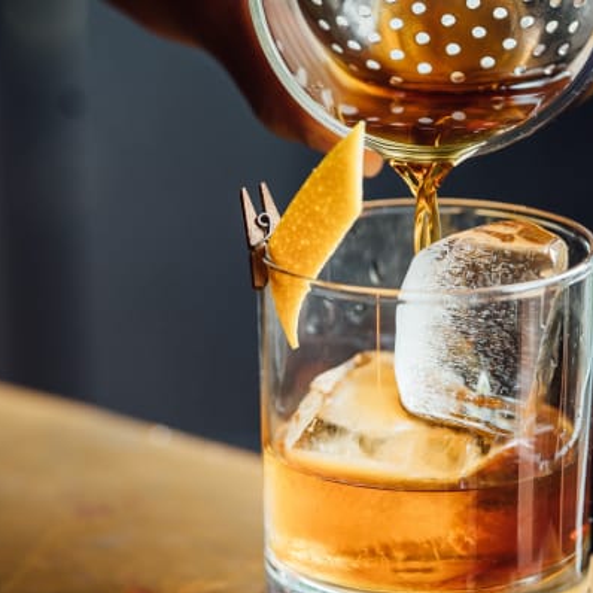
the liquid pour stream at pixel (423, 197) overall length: 2.0 cm
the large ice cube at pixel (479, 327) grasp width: 5.0 cm
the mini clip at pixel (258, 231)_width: 0.7 cm
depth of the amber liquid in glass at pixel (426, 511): 52.9 cm
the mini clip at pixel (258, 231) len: 2.6 cm
